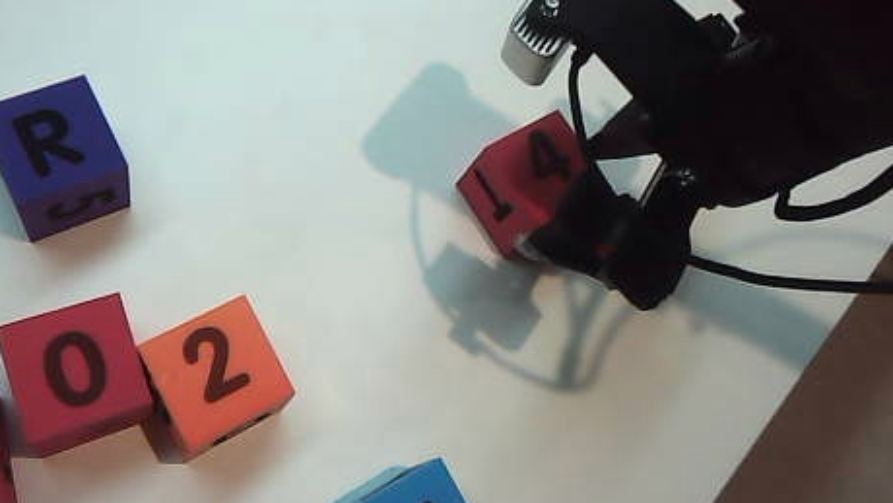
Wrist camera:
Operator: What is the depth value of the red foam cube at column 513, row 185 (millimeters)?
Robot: Approximately 446 mm.
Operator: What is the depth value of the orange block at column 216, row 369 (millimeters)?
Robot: Approximately 377 mm.
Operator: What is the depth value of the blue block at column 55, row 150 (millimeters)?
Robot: Approximately 394 mm.
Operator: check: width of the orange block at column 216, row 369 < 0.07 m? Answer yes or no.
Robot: Yes.
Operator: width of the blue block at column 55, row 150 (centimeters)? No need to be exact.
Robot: Approximately 5 cm.
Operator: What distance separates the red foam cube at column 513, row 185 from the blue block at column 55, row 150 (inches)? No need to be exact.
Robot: Approximately 9 in.
